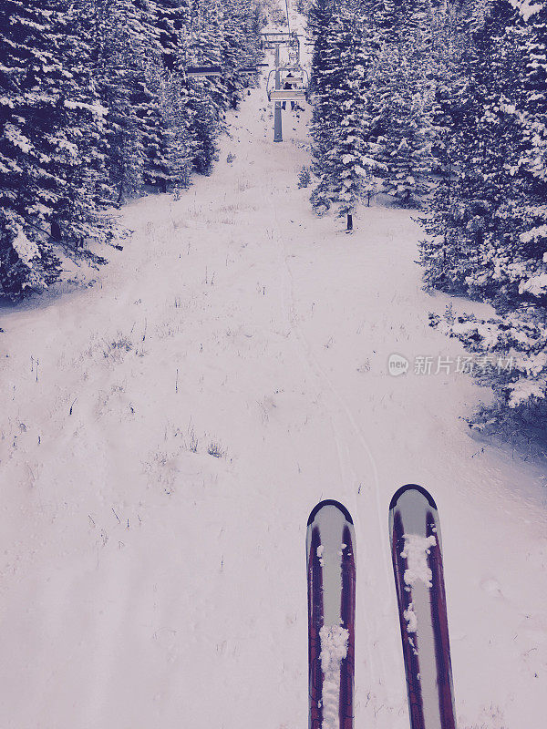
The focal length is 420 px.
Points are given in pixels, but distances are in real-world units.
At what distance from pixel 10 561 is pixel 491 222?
13004 mm

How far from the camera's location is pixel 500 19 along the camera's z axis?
1856 cm

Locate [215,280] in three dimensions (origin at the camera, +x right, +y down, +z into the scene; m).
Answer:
(-2.13, -3.11, 15.61)

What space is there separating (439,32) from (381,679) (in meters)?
51.2

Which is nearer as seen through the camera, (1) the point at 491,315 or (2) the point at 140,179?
(1) the point at 491,315

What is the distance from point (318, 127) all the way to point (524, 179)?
2892cm

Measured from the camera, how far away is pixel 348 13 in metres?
19.7

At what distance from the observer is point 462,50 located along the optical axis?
29.1m

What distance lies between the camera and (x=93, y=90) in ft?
66.6

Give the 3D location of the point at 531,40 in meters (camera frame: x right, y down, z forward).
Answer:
(5.18, -6.49, 8.48)

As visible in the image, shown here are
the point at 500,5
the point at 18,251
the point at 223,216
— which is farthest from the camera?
the point at 223,216

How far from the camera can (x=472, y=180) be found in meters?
12.7

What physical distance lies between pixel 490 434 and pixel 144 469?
21.4 feet

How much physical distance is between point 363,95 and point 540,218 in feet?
56.5

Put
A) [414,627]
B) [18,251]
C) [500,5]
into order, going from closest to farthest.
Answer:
[414,627], [18,251], [500,5]

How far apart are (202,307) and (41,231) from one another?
5.66m

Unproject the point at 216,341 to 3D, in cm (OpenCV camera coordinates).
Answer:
(-148, -61, 1102)

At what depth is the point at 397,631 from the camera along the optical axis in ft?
16.5

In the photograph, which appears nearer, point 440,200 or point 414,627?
point 414,627

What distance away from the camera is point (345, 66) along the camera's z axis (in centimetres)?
2069

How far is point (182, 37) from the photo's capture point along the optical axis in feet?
130

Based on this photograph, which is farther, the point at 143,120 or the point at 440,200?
the point at 143,120

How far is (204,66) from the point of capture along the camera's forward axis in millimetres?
43875
